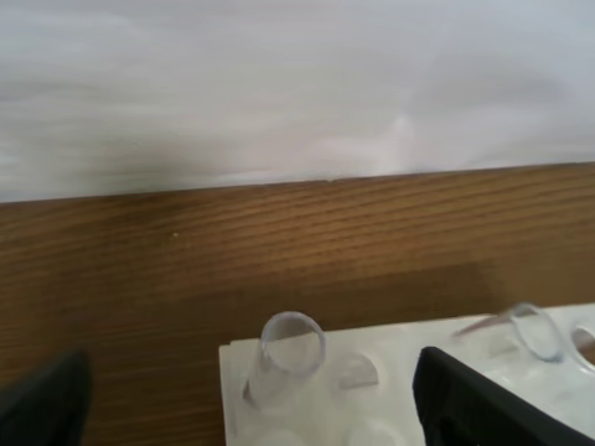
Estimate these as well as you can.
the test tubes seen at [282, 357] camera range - 143 mm
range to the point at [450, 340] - 154 mm
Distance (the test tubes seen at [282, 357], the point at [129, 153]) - 170 mm
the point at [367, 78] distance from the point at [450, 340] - 153 mm
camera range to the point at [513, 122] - 294 mm
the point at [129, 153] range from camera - 244 mm
